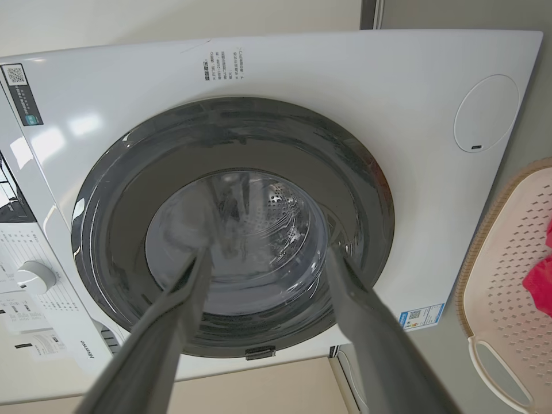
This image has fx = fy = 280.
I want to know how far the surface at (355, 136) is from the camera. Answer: About 16.2in.
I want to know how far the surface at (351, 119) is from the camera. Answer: About 17.1in.
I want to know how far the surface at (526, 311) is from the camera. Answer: About 17.4in.
